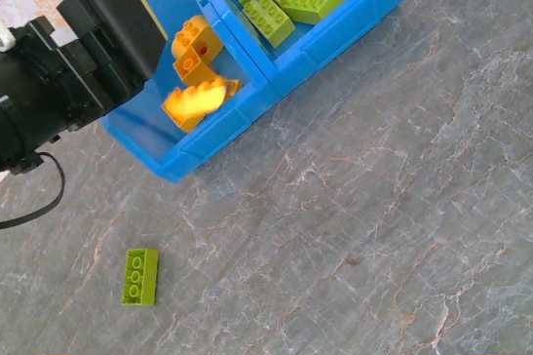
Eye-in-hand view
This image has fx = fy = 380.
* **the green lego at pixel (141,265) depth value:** 43.3 centimetres.
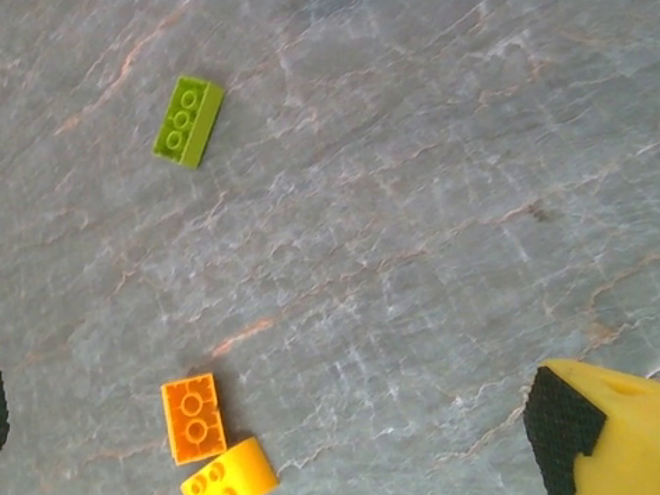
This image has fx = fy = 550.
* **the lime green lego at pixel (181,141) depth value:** 40.1 centimetres.
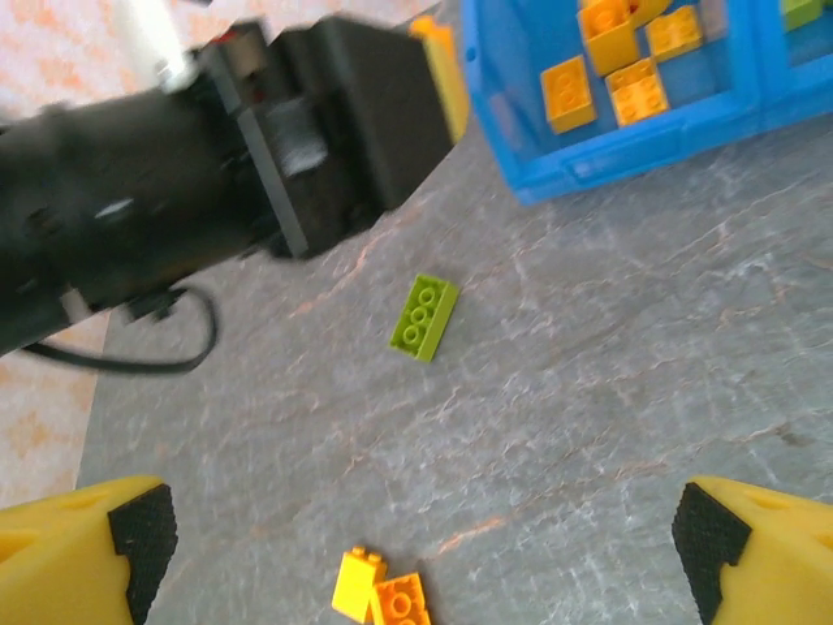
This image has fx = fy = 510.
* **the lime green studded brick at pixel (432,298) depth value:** 39.7 centimetres.
